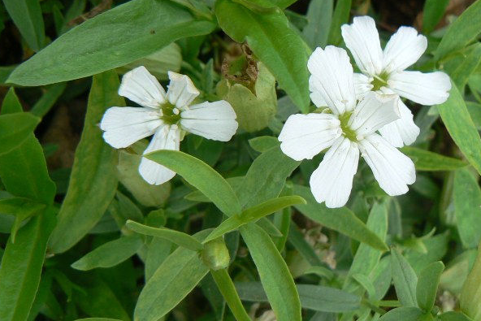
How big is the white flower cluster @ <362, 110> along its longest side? 0.026 m
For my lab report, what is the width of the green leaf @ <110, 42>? 0.007 m
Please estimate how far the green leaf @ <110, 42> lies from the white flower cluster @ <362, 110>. 0.035 m
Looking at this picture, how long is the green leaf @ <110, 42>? 0.029 m
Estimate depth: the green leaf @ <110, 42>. 0.123 m
